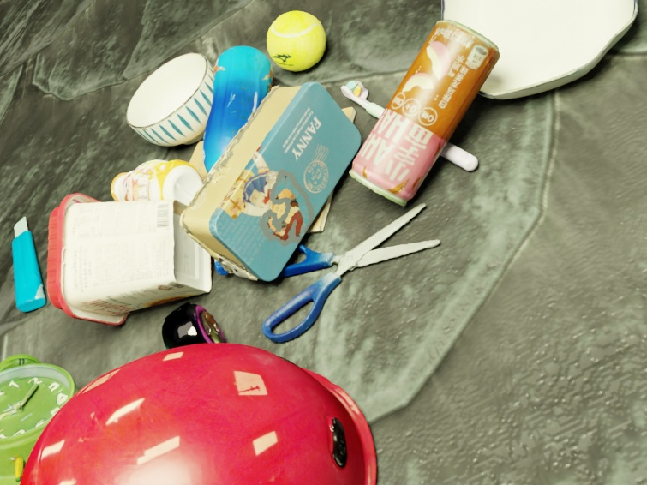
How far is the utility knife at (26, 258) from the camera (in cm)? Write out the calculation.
Edges: (17, 221), (35, 310)
True size across the line of sight ~ 10.9 cm
Size in the image = sqrt((35 - 17)**2 + (310 - 221)**2) = 91 px
Focal length ~ 790 px
Depth = focal length * true size / size in the image = 790 * 10.9 / 91 = 94.6 cm
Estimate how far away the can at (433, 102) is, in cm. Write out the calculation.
Edges: (475, 31), (376, 193)
True size across the line of sight ~ 15.5 cm
Size in the image = sqrt((475 - 376)**2 + (193 - 31)**2) = 190 px
Depth = focal length * true size / size in the image = 790 * 15.5 / 190 = 64.4 cm
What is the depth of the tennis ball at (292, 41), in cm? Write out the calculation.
Edges: (296, 10), (296, 72)
True size across the line of sight ~ 6.8 cm
Size in the image = 72 - 10 = 62 px
Depth = focal length * true size / size in the image = 790 * 6.8 / 62 = 86.6 cm
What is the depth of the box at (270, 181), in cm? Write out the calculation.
Edges: (327, 91), (215, 259)
True size across the line of sight ~ 17.8 cm
Size in the image = sqrt((327 - 215)**2 + (259 - 91)**2) = 202 px
Depth = focal length * true size / size in the image = 790 * 17.8 / 202 = 69.6 cm
